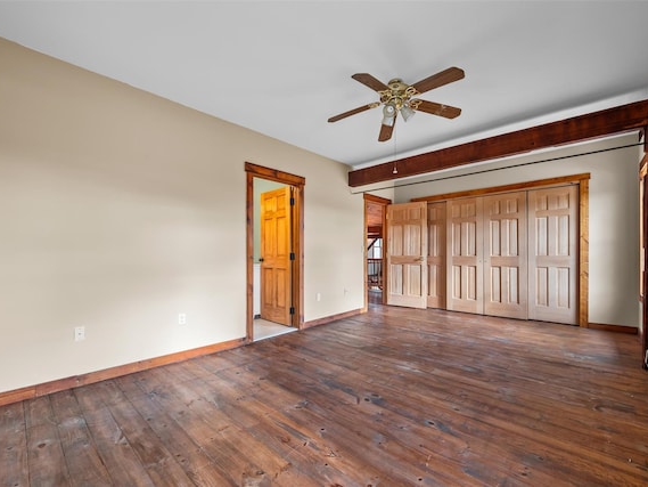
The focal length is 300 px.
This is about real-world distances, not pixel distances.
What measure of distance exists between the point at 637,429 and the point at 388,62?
3.01m

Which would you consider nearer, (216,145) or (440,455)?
(440,455)

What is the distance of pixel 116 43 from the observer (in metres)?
2.17

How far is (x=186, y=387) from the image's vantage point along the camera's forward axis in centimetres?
244

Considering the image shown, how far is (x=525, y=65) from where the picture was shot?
2480 mm

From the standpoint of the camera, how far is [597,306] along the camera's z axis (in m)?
4.34

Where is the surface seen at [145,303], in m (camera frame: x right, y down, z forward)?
(-1.71, 0.57, 2.79)

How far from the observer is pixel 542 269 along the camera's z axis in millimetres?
4718

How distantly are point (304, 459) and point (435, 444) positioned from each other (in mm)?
767

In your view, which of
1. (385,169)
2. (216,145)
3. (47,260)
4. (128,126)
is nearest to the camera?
(47,260)

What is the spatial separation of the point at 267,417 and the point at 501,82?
132 inches

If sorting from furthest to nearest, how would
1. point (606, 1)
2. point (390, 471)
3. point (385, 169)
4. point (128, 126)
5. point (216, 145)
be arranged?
point (385, 169)
point (216, 145)
point (128, 126)
point (606, 1)
point (390, 471)

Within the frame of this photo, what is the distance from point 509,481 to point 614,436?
92 cm

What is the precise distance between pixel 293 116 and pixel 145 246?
2.07 meters

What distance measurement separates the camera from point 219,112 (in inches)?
128

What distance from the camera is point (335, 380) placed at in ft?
8.59

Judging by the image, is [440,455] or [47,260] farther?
[47,260]

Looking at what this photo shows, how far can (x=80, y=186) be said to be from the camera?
244 centimetres

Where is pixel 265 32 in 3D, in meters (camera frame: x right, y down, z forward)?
(-0.41, -1.48, 2.08)

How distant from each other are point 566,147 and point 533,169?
48 cm

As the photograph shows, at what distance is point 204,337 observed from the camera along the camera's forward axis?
3.23 meters

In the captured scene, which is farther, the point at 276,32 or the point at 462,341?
the point at 462,341

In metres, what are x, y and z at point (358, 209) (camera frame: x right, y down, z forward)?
(0.61, -0.62, 5.44)
